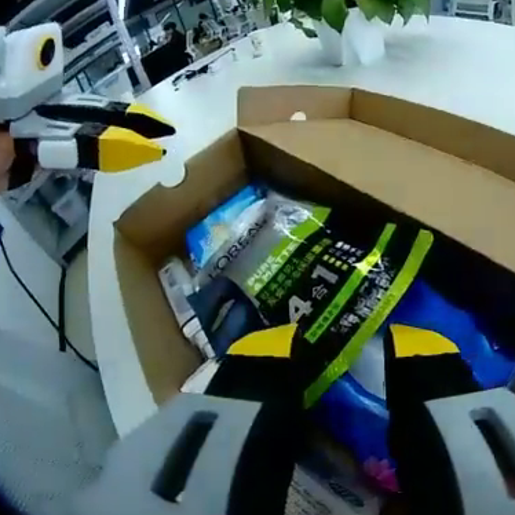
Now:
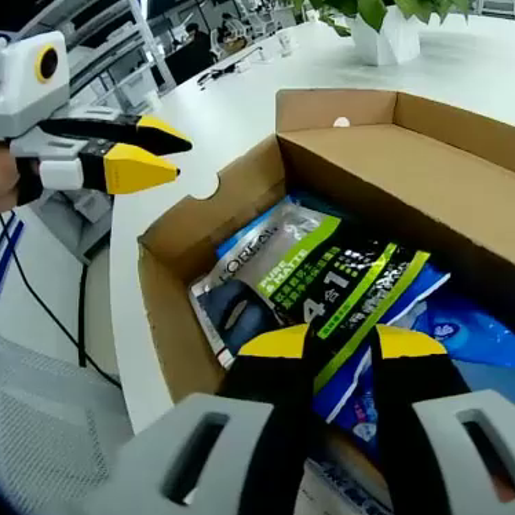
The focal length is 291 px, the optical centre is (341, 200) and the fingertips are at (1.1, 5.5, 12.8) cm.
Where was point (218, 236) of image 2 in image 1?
[186, 221]
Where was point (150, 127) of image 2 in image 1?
[138, 113]
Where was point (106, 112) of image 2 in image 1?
[97, 99]
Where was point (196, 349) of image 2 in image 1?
[166, 328]
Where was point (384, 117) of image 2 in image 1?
[340, 112]
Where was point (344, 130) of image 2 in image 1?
[302, 123]
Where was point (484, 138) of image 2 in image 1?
[436, 129]
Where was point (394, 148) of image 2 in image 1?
[348, 139]
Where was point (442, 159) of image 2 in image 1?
[395, 149]
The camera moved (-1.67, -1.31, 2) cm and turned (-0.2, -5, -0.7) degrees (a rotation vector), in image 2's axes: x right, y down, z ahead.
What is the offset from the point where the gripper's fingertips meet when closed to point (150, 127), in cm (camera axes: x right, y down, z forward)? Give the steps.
Match in image 1: (138, 113)
Lens distortion: too large to triangulate
Estimated depth ≈ 17.6 cm
Right of the camera ≈ -14.0 cm
Down from the camera ≈ -5.4 cm
Offset = (right, down, depth) - fingertips = (-14.0, -5.4, 17.6) - (1.1, 5.5, 12.8) = (-15.1, -10.9, 4.8) cm
Between the fingers? no
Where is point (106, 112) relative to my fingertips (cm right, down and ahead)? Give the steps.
Match in image 1: (97, 99)
Lens distortion: too large to triangulate
Estimated depth ≈ 17.0 cm
Right of the camera ≈ -19.0 cm
Down from the camera ≈ -7.1 cm
Offset = (right, down, depth) - fingertips = (-19.0, -7.1, 17.0) - (1.1, 5.5, 12.8) = (-20.1, -12.6, 4.2) cm
Between the fingers? no
